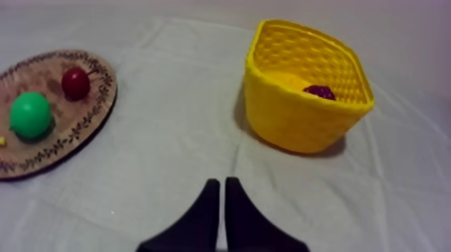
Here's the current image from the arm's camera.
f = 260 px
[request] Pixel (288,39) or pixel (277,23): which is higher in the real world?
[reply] Pixel (277,23)
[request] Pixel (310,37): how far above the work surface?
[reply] About 8.8 cm
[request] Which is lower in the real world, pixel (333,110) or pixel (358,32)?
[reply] Pixel (358,32)
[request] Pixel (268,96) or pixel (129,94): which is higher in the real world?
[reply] Pixel (268,96)
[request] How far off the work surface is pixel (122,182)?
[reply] About 0.0 cm
